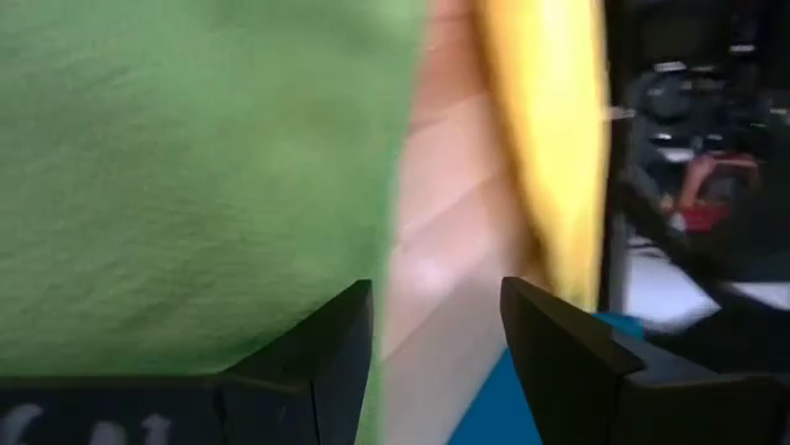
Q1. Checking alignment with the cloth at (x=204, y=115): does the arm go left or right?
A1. Easy: left.

